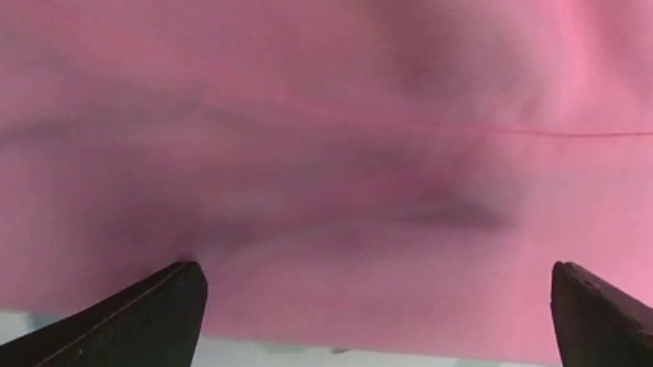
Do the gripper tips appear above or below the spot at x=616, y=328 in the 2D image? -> above
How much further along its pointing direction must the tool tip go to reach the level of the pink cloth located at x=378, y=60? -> 3.0 cm
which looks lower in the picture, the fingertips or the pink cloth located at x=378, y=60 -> the fingertips
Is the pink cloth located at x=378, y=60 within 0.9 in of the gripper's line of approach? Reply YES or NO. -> NO
